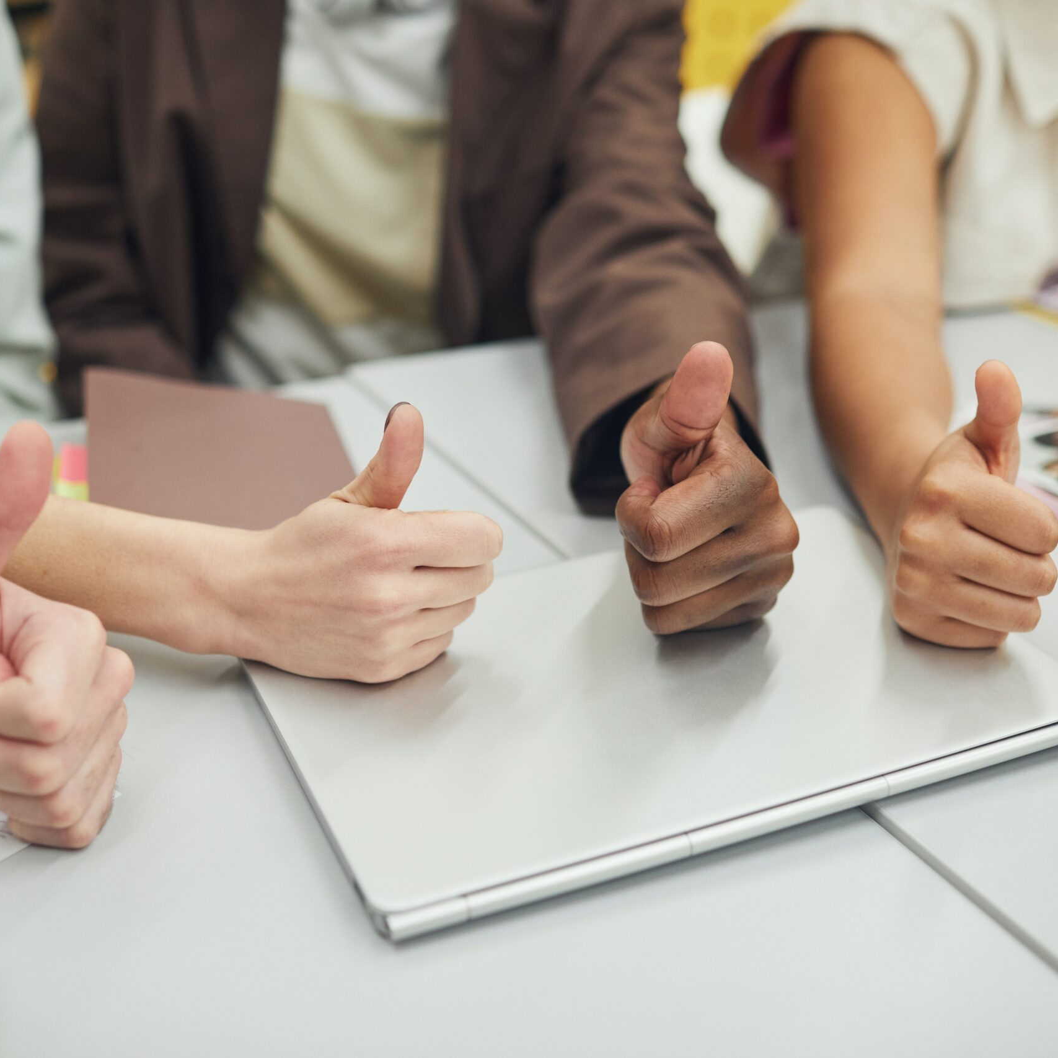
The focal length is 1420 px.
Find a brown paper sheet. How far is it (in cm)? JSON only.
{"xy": [208, 451], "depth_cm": 70.7}
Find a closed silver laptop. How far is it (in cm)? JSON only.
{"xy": [648, 730], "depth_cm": 52.8}
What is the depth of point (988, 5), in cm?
93.5
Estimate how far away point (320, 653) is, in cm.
55.1
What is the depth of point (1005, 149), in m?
0.968
